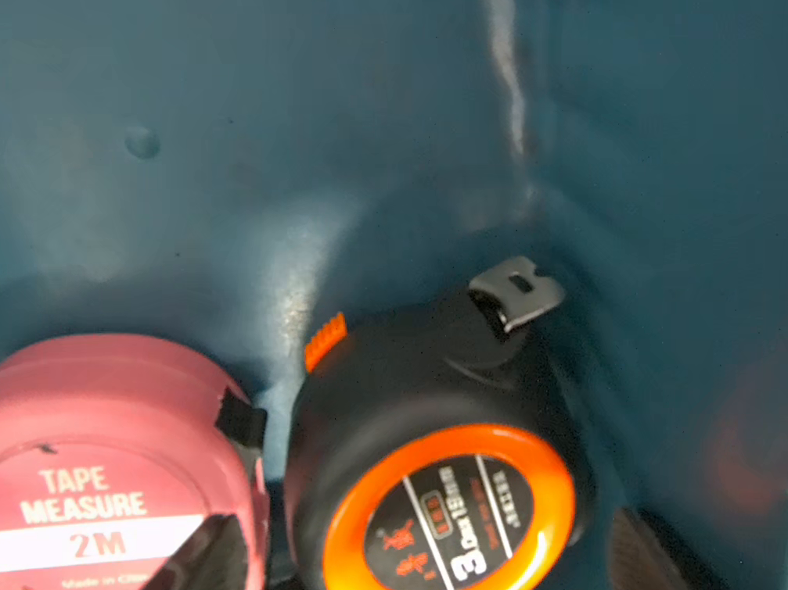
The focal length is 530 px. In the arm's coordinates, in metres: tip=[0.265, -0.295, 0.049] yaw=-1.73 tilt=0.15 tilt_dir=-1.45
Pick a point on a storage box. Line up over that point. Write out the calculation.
Storage box: at (124, 6)
Going straight down, the gripper lands at: (408, 531)
Gap right in the picture ~ -0.040 m
Gap up in the picture ~ 0.082 m
Picture right, in the arm's axes = (cos(yaw), sin(yaw)) = (cos(-1.73), sin(-1.73)) = (-0.159, -0.987)
Picture up, in the arm's axes = (-sin(yaw), cos(yaw)) = (0.987, -0.159)
Move = gap right * picture right + gap up * picture up = -0.040 * (-0.159, -0.987) + 0.082 * (0.987, -0.159) = (0.087, 0.026) m
Target = tip + move = (0.265, -0.295) + (0.087, 0.026) = (0.352, -0.269) m
Distance to move = sqrt(0.087**2 + 0.026**2) = 0.091 m
Already lined up (within 0.02 m)? 0.091 >= 0.02, so no
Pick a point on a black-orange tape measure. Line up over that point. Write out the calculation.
Black-orange tape measure: at (442, 413)
Going straight down, the gripper lands at: (408, 531)
Gap right in the picture ~ 0.005 m
Gap up in the picture ~ 0.026 m
Picture right, in the arm's axes = (cos(yaw), sin(yaw)) = (cos(-1.73), sin(-1.73)) = (-0.159, -0.987)
Picture up, in the arm's axes = (-sin(yaw), cos(yaw)) = (0.987, -0.159)
Move = gap right * picture right + gap up * picture up = 0.005 * (-0.159, -0.987) + 0.026 * (0.987, -0.159) = (0.025, -0.009) m
Target = tip + move = (0.265, -0.295) + (0.025, -0.009) = (0.290, -0.304) m
Distance to move = sqrt(0.025**2 + (-0.009)**2) = 0.027 m
Already lined up (within 0.02 m)? 0.027 >= 0.02, so no
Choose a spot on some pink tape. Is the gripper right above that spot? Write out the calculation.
Pink tape: at (75, 413)
Going straight down, the gripper lands at: (408, 531)
Gap right in the picture ~ -0.055 m
Gap up in the picture ~ 0.023 m
Picture right, in the arm's axes = (cos(yaw), sin(yaw)) = (cos(-1.73), sin(-1.73)) = (-0.159, -0.987)
Picture up, in the arm's axes = (-sin(yaw), cos(yaw)) = (0.987, -0.159)
Move = gap right * picture right + gap up * picture up = -0.055 * (-0.159, -0.987) + 0.023 * (0.987, -0.159) = (0.031, 0.051) m
Target = tip + move = (0.265, -0.295) + (0.031, 0.051) = (0.296, -0.244) m
Distance to move = sqrt(0.031**2 + 0.051**2) = 0.060 m
Lined up (within 0.02 m)? 0.060 >= 0.02, so no
